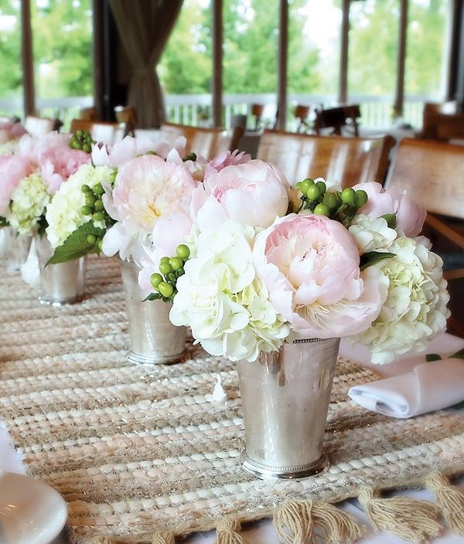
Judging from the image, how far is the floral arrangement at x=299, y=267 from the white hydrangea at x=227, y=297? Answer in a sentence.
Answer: The floral arrangement at x=299, y=267 and the white hydrangea at x=227, y=297 sit about 6.7 cm from each other.
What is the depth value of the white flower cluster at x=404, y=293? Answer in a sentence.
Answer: Looking through the camera, the white flower cluster at x=404, y=293 is about 108.7 cm away.
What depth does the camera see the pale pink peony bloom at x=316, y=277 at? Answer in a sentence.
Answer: Judging by eye, the pale pink peony bloom at x=316, y=277 is 103.9 cm from the camera.
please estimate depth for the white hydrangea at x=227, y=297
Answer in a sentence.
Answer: Measured from the camera, the white hydrangea at x=227, y=297 is 105.8 cm away.
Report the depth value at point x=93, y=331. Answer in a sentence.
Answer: Along the camera's viewing axis, point x=93, y=331 is 165.3 cm out.
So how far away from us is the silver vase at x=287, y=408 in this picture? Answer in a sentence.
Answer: Looking through the camera, the silver vase at x=287, y=408 is about 116.1 cm away.
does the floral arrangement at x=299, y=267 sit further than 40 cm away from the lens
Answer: yes
